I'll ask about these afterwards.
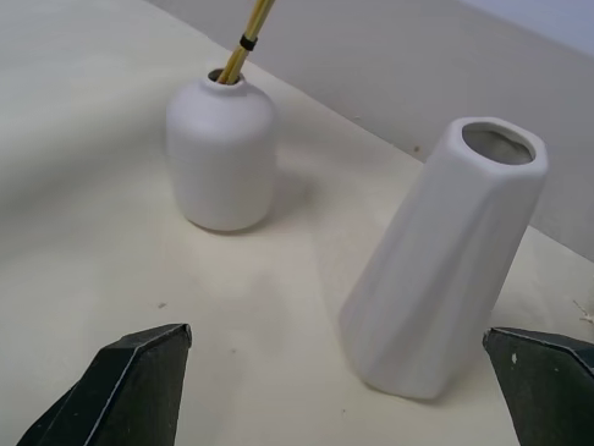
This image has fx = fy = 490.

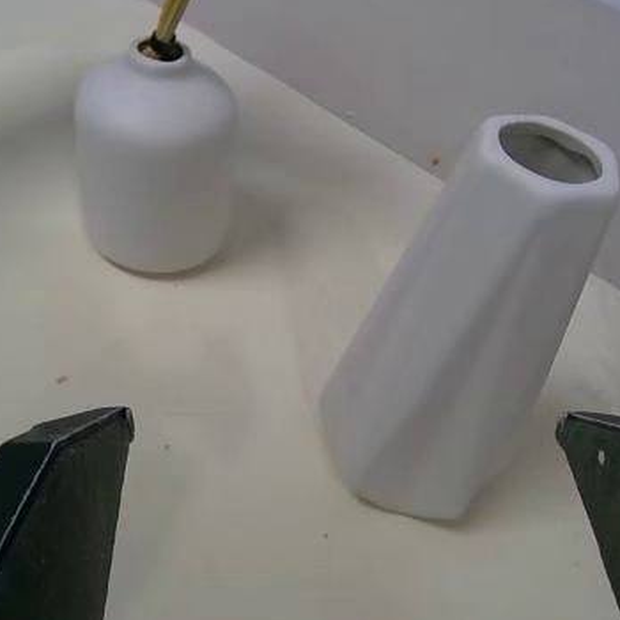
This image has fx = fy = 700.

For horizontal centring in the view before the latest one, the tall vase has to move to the left.
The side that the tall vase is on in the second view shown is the right.
